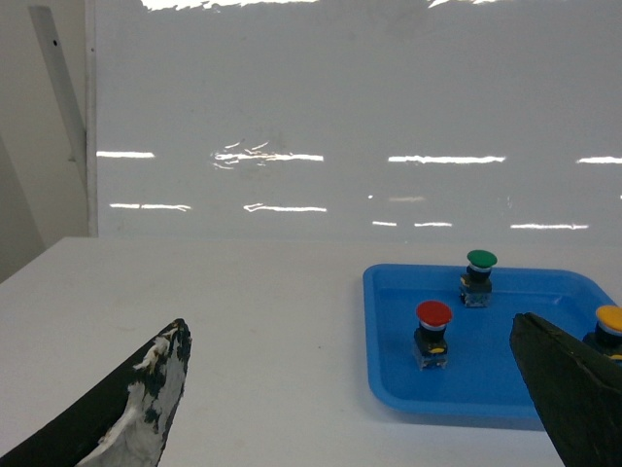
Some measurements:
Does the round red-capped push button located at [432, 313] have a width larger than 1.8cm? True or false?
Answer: True
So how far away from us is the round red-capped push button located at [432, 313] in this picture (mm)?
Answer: 427
